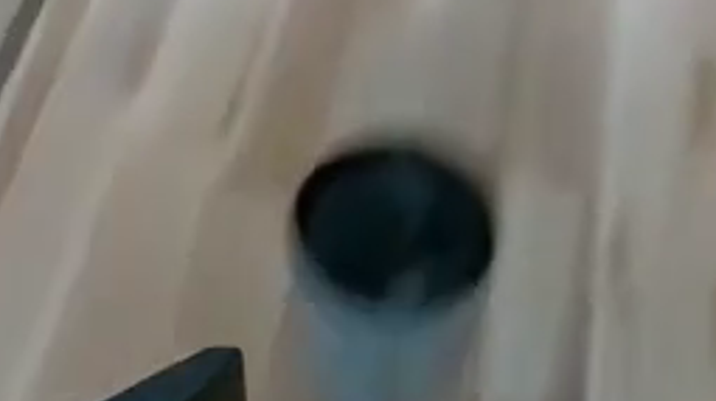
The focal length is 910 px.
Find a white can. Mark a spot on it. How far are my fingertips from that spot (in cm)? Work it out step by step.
Where the fingertips would meet: at (539, 391), depth ≈ 11.0 cm
White can: at (388, 208), depth ≈ 24.2 cm
Ahead = object depth − fingertip depth = 24.2 − 11.0 = 13.2 cm
Right of the fingertips ≈ -2.8 cm
Down from the fingertips ≈ -2.5 cm
Distance = √(ahead² + right² + down²) = √(13.2² + (-2.8)² + (-2.5)²) = 13.7 cm
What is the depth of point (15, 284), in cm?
38.8
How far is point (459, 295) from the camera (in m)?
0.233
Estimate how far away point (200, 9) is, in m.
0.469
